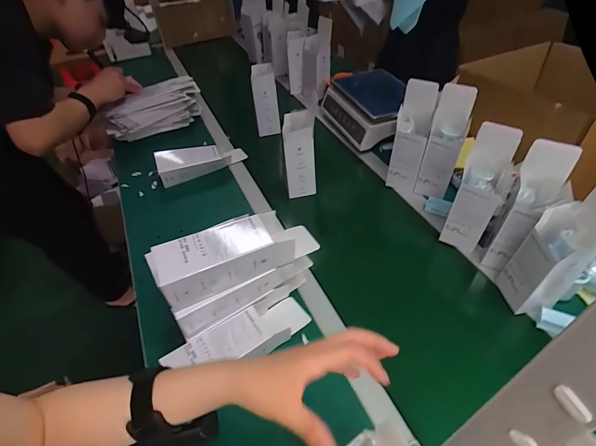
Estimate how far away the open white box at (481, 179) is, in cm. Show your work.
Opposite edges: (505, 125), (462, 251)
Physical span ≈ 25.7 cm
Span in pixels = √((505 - 462)² + (251 - 125)²) = 133 px
Focal length ≈ 340 px
Depth = focal length × physical span / span in pixels = 340 × 25.7 / 133 = 65.7 cm
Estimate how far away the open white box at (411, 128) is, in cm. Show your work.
Opposite edges: (424, 80), (397, 190)
Physical span ≈ 26.4 cm
Span in pixels = √((424 - 397)² + (190 - 80)²) = 113 px
Depth = focal length × physical span / span in pixels = 340 × 26.4 / 113 = 79.4 cm
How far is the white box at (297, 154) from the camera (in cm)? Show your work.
Opposite edges: (297, 110), (299, 197)
Physical span ≈ 20.9 cm
Span in pixels = √((299 - 297)² + (197 - 110)²) = 87 px
Depth = focal length × physical span / span in pixels = 340 × 20.9 / 87 = 81.7 cm
